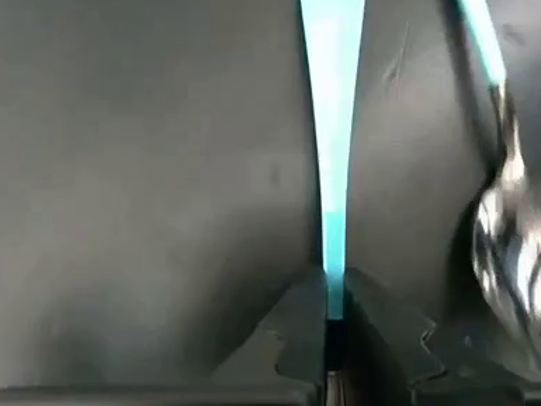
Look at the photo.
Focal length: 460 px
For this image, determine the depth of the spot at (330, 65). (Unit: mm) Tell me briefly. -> Somewhere near 105 mm.
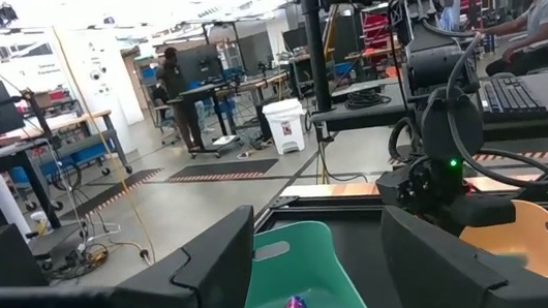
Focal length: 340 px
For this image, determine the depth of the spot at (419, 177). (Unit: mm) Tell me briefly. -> Somewhere near 382 mm.
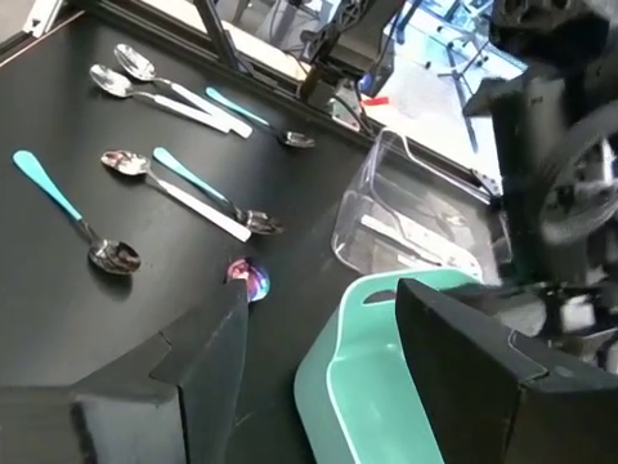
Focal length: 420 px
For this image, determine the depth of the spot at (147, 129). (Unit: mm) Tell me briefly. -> Somewhere near 489 mm.
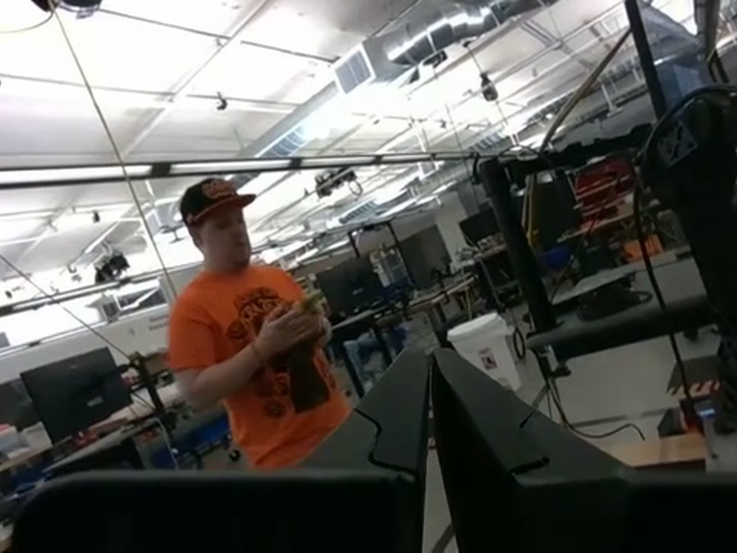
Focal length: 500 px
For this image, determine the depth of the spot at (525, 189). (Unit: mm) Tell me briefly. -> Somewhere near 1087 mm.
